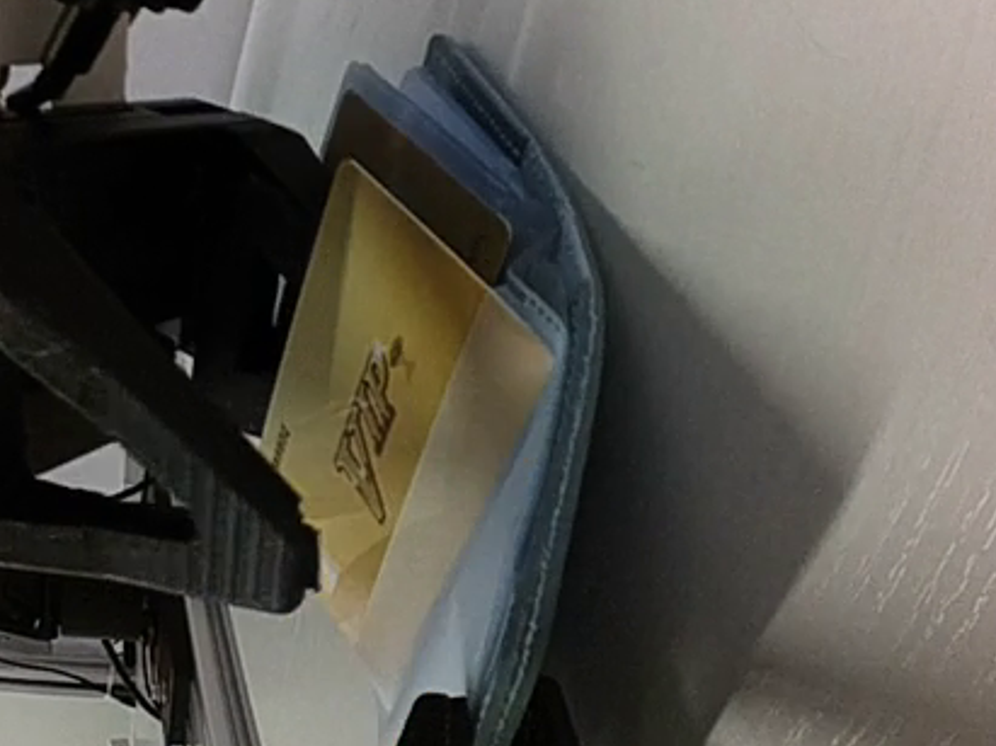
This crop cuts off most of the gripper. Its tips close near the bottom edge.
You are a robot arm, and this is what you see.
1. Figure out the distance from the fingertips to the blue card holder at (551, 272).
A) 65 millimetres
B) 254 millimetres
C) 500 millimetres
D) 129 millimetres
A
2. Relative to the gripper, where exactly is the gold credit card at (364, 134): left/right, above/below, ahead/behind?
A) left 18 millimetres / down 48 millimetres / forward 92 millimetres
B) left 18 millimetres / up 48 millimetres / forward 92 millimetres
B
